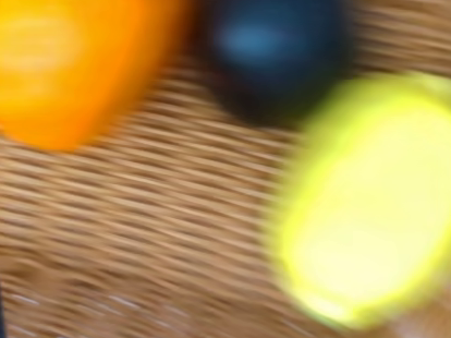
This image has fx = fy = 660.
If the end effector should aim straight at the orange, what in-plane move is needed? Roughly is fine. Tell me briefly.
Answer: 45 mm left and 24 mm up, then it's aligned.
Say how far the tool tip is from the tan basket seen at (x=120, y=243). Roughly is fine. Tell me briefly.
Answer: roughly 168 mm
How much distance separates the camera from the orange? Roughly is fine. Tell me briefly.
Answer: I'd say 213 mm.
